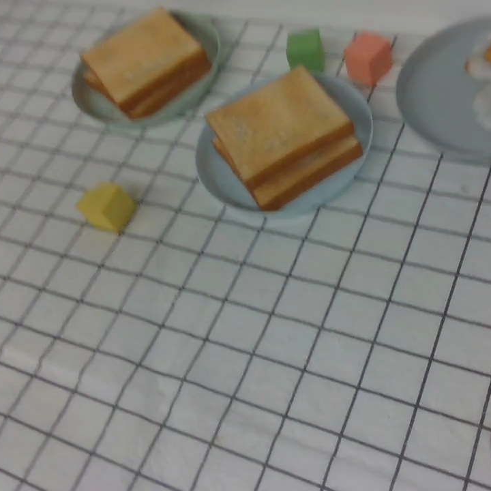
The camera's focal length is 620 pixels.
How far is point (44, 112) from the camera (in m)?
0.799
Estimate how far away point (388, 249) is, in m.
0.562
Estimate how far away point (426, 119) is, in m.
0.629
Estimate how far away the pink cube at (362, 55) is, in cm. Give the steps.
Real size: about 5.2 cm
Edge pixels: (347, 48), (389, 69)
Size in the image = sqrt((389 - 347)^2 + (69 - 48)^2) = 47 px
Distance = focal length * real size / size in the image = 620 * 5.2 / 47 = 68.6 cm
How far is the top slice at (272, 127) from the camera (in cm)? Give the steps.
Real size: about 11.5 cm
Edge pixels: (228, 152), (329, 96)
Size in the image = sqrt((329 - 228)^2 + (152 - 96)^2) = 115 px
Distance = focal length * real size / size in the image = 620 * 11.5 / 115 = 62.0 cm
